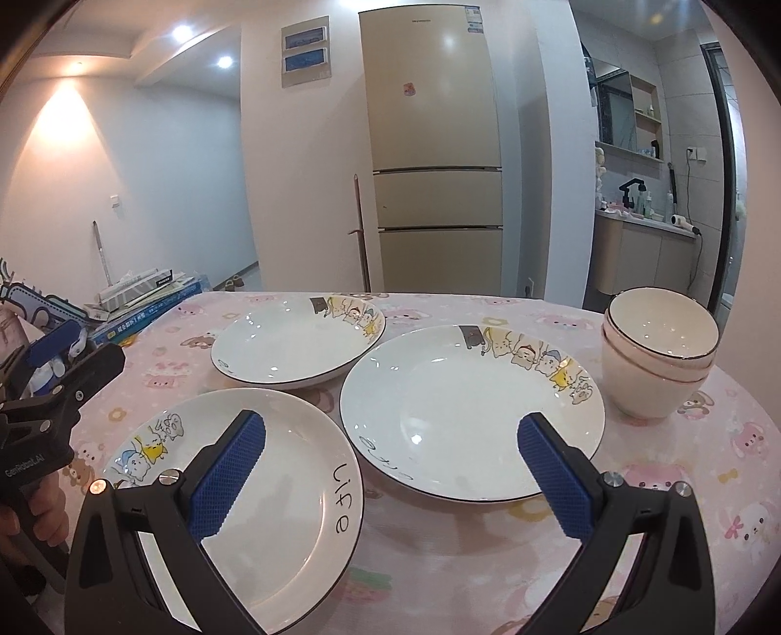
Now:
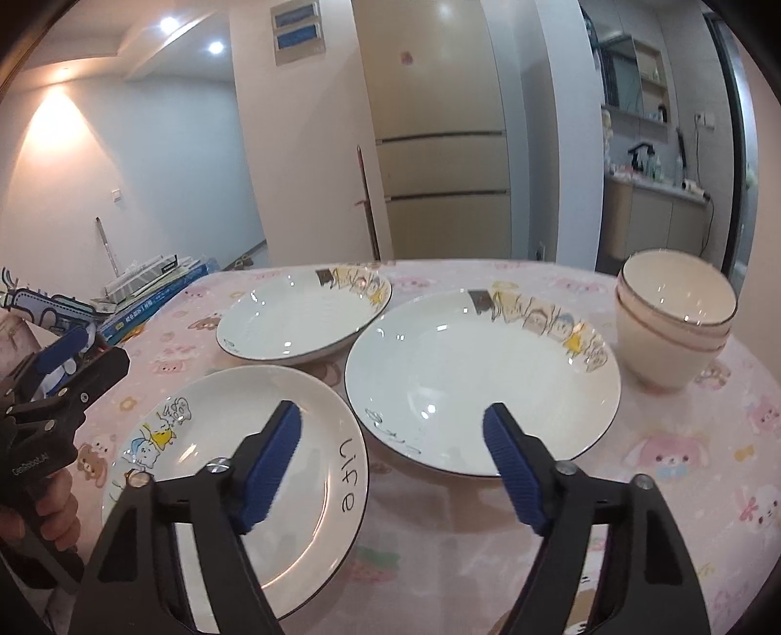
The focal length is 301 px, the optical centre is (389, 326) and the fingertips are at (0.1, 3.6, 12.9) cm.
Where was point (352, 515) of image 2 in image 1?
[346, 536]
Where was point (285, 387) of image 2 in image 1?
[283, 412]
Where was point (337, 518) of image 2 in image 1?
[332, 539]
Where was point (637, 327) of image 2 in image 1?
[622, 362]
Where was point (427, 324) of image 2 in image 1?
[420, 356]
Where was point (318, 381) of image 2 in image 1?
[313, 407]
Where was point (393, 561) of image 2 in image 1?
[385, 582]
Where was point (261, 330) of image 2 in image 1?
[255, 353]
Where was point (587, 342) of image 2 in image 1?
[574, 376]
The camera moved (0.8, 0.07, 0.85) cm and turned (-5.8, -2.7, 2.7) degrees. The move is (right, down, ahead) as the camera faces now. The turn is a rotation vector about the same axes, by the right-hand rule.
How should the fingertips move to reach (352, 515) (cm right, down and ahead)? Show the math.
In image 1: (346, 536)
Lens distortion: too large to triangulate
Depth by eye ≈ 12.6 cm
Right of the camera ≈ -1.8 cm
Down from the camera ≈ 9.3 cm
From the fingertips = (right, down, depth) − fingertips = (-1.8, 9.3, 12.6) − (0.1, 3.6, 12.9) = (-1.9, 5.7, -0.3) cm
Would closing now pinch that exact spot? no
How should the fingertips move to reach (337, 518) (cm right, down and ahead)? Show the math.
In image 1: (332, 539)
Lens distortion: significant, but it mostly cancels in the depth
With the camera's turn undone = (332, 539) rotated by (5.8, 2.7, -2.7) degrees = (358, 497)
Shift in x = 358 − 337 = 21 px
Pixels from centre = 358 − 389 = -31 px
Depth = (focal length × move right − pixels from centre × move ahead) ÷ shift = (301 × 0.8 − (-31) × 0.85) ÷ 21 = (240.8 − (-26.35)) ÷ 21 = 267.15 ÷ 21 = 12.7 cm
Right of the camera ≈ -2.6 cm
Down from the camera ≈ 9.6 cm
From the fingertips = (right, down, depth) − fingertips = (-2.6, 9.6, 12.7) − (0.1, 3.6, 12.9) = (-2.7, 6.0, -0.2) cm
Would closing now pinch that exact spot? no
